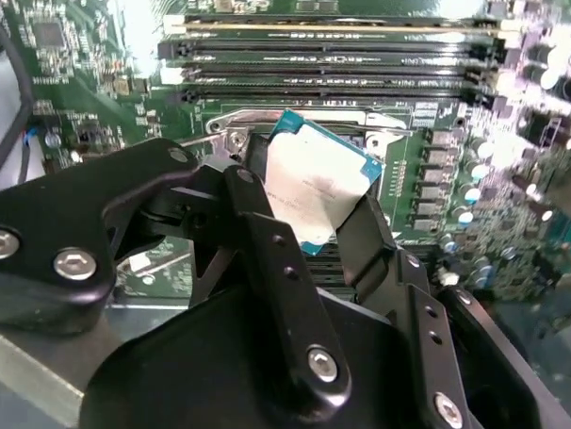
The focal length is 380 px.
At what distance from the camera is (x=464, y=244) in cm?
22.9

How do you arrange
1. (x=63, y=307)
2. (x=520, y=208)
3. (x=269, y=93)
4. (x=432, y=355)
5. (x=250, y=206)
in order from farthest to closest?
(x=520, y=208)
(x=269, y=93)
(x=250, y=206)
(x=432, y=355)
(x=63, y=307)

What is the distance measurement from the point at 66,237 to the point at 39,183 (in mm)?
16

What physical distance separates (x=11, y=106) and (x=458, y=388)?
0.242 meters

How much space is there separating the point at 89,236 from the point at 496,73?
0.174 meters

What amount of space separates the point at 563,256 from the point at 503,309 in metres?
0.049

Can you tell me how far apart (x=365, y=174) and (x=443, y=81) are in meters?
0.074

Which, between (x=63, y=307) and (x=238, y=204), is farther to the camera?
(x=238, y=204)

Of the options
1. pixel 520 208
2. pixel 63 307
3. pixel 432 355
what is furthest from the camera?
pixel 520 208

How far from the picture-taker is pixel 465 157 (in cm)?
20.0

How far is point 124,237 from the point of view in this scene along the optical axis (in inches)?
3.84

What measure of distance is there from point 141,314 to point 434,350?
8.23 inches

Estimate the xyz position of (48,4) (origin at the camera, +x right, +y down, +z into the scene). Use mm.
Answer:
(-107, -95, 164)

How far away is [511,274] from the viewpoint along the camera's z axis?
9.52 inches

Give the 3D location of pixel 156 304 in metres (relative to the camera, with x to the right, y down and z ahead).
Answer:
(-0.086, 0.060, 0.251)

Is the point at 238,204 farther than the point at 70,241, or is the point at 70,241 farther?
the point at 238,204

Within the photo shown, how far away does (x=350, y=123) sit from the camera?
7.49 inches

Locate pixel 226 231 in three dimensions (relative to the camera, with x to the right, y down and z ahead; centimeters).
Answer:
(-1.5, 0.4, 9.8)

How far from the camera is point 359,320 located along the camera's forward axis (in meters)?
0.087

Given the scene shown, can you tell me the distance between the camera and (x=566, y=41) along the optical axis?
0.561 feet

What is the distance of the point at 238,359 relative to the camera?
0.064m

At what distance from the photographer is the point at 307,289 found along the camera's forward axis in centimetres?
7.6

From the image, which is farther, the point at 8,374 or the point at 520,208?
the point at 520,208
